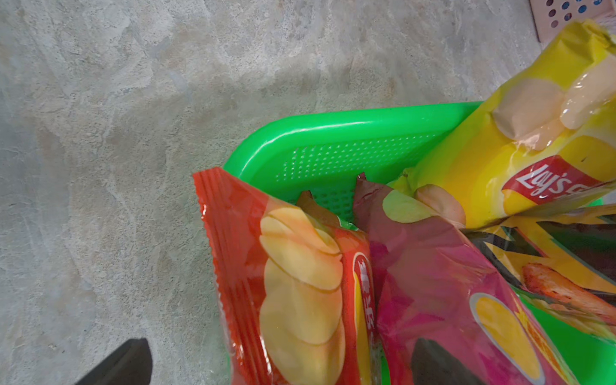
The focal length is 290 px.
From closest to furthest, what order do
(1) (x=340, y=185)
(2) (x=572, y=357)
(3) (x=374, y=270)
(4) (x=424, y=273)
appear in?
1. (4) (x=424, y=273)
2. (3) (x=374, y=270)
3. (1) (x=340, y=185)
4. (2) (x=572, y=357)

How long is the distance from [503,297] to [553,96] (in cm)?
12.1

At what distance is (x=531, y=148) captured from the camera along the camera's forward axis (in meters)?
0.21

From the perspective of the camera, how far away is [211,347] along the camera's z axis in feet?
0.80

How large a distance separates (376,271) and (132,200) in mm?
197

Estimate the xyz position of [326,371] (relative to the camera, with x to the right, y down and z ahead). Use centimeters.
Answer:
(0.6, 5.7, 10.1)

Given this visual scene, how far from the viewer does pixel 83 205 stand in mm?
212

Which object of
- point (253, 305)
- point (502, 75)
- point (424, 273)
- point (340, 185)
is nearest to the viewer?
point (253, 305)

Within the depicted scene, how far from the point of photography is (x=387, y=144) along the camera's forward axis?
23.5cm

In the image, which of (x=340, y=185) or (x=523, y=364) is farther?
(x=340, y=185)

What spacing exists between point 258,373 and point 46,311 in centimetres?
20.8

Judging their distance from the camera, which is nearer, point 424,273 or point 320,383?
point 320,383

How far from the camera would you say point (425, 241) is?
0.20 metres

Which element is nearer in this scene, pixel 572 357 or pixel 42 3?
pixel 42 3

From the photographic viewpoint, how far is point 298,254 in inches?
4.07

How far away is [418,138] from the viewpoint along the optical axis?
0.783 feet

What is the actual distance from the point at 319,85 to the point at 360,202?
12.2 cm

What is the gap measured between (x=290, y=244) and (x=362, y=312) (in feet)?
0.20

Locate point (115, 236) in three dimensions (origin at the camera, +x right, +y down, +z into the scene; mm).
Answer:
(-156, 33, 220)

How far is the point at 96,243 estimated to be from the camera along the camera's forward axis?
0.702 ft

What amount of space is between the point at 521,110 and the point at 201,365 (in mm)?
300

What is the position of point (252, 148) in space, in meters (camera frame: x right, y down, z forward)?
(-0.035, -0.025, 0.174)

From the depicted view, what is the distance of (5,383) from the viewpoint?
0.19 m
